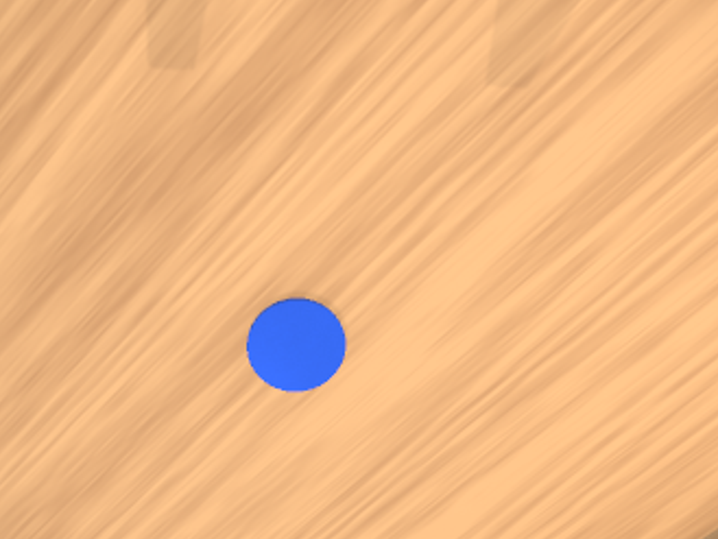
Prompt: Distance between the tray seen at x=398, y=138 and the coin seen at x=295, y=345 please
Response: approx. 5.6 cm

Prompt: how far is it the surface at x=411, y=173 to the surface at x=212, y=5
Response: approx. 5.8 cm

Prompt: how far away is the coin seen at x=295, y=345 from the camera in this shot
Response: approx. 17.5 cm

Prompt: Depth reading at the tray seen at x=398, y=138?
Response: approx. 16.8 cm

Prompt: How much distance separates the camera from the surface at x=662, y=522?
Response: approx. 20.8 cm

